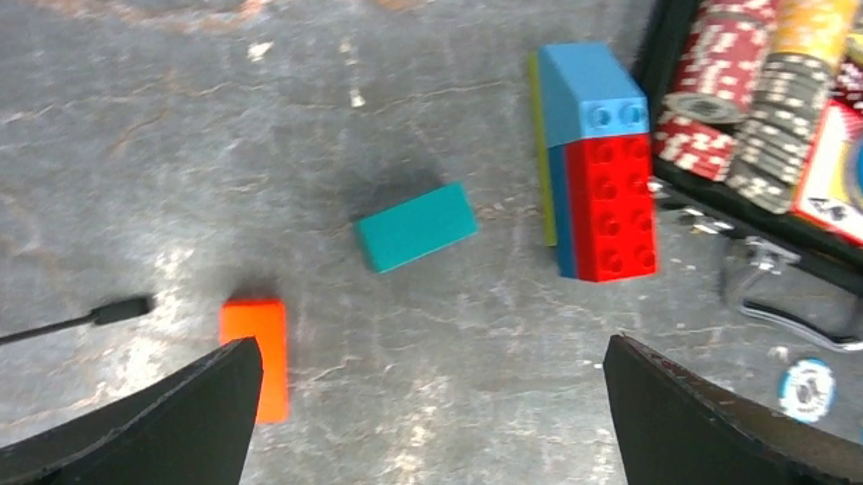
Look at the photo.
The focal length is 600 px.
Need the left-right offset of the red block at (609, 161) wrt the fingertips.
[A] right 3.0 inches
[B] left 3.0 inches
A
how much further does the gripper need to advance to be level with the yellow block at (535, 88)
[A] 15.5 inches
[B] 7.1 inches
B
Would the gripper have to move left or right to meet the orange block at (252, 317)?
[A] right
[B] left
B
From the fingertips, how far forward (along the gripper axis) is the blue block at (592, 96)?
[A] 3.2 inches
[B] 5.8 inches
B
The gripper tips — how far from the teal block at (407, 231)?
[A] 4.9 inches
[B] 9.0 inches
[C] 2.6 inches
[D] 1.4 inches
A
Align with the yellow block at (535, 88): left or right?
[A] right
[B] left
A
